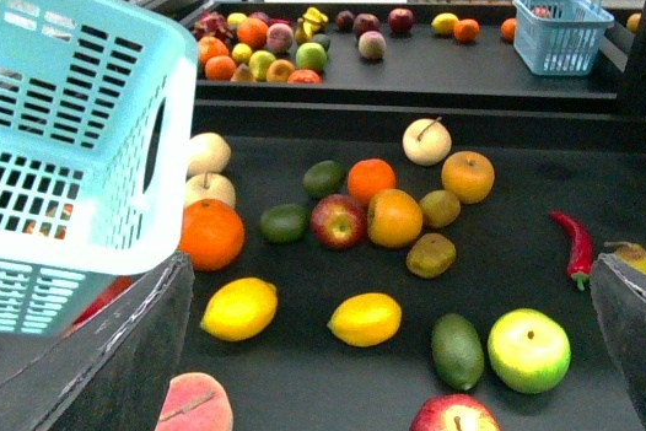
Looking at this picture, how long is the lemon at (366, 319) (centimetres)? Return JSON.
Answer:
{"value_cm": 8.5}
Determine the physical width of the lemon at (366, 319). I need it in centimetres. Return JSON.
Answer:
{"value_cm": 6.1}
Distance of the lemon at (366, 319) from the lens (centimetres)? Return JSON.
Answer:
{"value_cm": 57.2}
